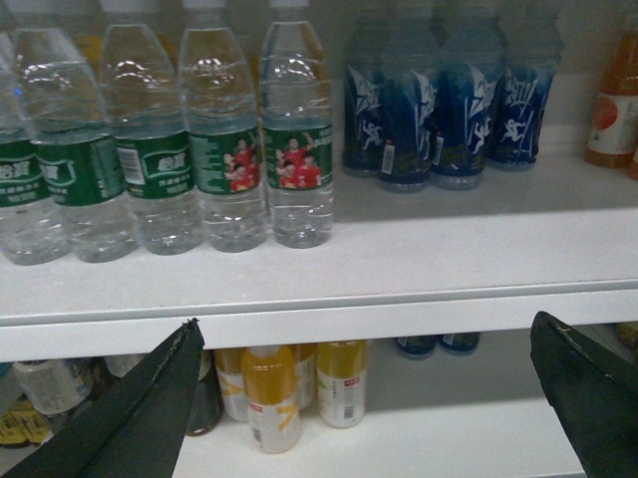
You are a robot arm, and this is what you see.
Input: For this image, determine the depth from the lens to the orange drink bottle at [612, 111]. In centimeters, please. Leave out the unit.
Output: 53.7
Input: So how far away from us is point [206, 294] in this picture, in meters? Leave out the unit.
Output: 0.332
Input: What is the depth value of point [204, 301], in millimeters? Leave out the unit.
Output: 324
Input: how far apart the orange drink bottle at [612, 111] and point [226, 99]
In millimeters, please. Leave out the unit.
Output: 521
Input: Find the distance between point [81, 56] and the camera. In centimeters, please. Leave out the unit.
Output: 31.0
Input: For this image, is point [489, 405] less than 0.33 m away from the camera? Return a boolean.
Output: false
